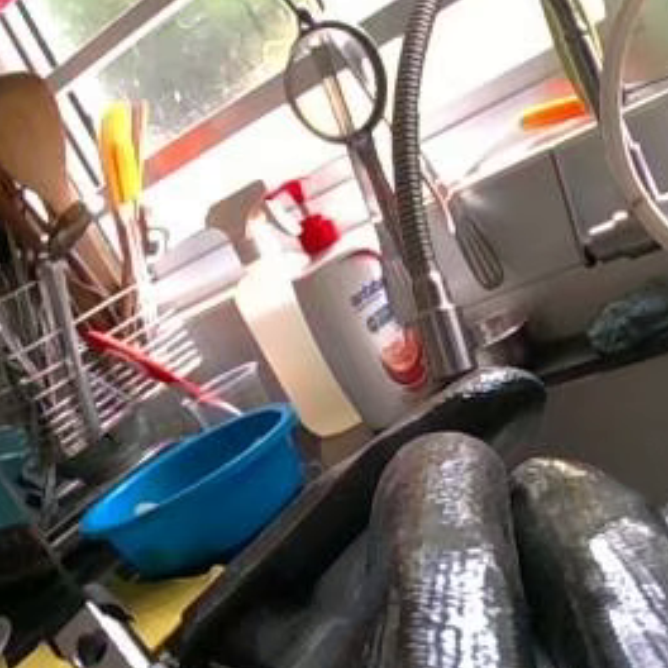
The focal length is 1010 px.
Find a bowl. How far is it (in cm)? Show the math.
Pixel: (196, 504)
Edge pixels: (121, 555), (292, 441)
Size in pixels = √((292 − 121)² + (555 − 441)²) = 206 px
Physical size ≈ 13.3 cm
Distance = focal length × physical size / size in pixels = 1010 × 13.3 / 206 = 65.2 cm
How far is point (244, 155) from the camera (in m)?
0.80
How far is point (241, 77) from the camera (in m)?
0.78
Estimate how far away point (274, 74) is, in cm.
73.1
